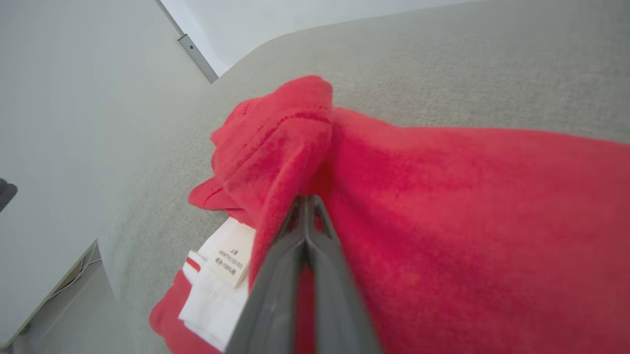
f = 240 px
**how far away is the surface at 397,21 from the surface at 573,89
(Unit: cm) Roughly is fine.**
19 centimeters

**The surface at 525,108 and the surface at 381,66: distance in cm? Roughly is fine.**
11 centimeters

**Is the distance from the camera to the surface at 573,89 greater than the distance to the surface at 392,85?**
No

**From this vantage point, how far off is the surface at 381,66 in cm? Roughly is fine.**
20 centimeters

